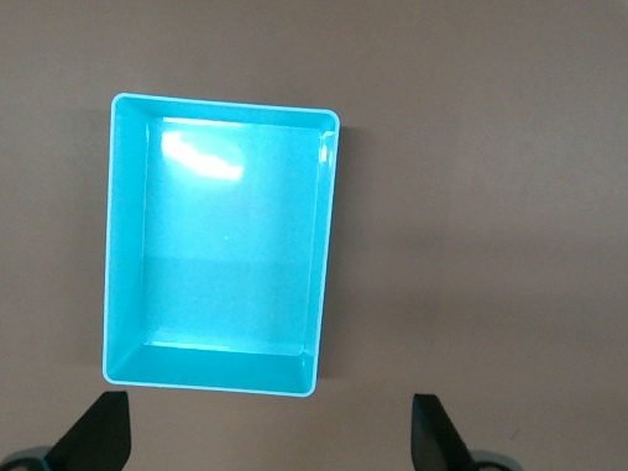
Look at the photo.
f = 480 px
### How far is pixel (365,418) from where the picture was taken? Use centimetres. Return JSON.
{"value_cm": 66.1}

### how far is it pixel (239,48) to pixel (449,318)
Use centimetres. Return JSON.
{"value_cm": 44.5}

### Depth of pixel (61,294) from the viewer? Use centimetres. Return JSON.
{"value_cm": 61.7}

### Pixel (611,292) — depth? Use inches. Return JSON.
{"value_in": 26.0}

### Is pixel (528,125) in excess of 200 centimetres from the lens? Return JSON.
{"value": false}

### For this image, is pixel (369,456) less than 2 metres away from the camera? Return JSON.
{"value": true}

